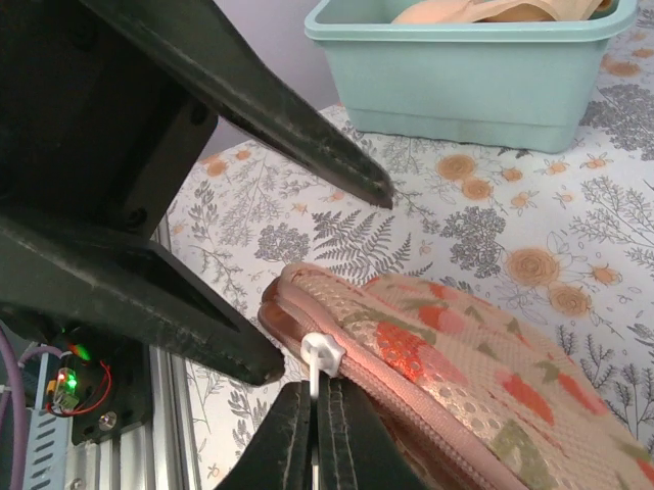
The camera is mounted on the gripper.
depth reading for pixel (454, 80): 42.2 cm
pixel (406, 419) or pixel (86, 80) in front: pixel (406, 419)
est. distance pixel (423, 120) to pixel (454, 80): 7.1 cm
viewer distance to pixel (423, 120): 48.9 cm
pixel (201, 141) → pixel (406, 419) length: 11.0 cm
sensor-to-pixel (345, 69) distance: 47.0 cm
